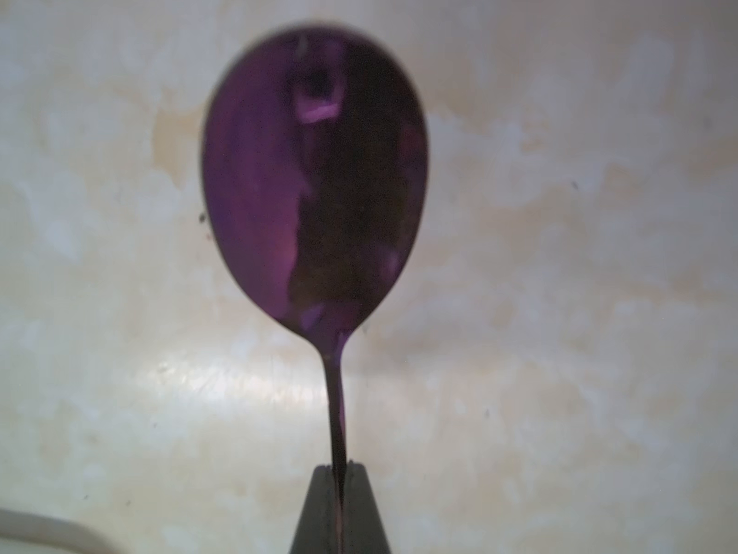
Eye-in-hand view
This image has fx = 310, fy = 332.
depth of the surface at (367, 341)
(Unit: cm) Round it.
11 centimeters
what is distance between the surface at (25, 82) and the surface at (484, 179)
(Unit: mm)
139 millimeters
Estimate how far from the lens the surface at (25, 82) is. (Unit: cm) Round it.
8 centimeters
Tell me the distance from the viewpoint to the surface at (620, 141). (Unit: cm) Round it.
10 centimeters
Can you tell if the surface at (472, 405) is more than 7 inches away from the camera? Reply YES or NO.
NO
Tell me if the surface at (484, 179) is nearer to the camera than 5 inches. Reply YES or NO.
YES
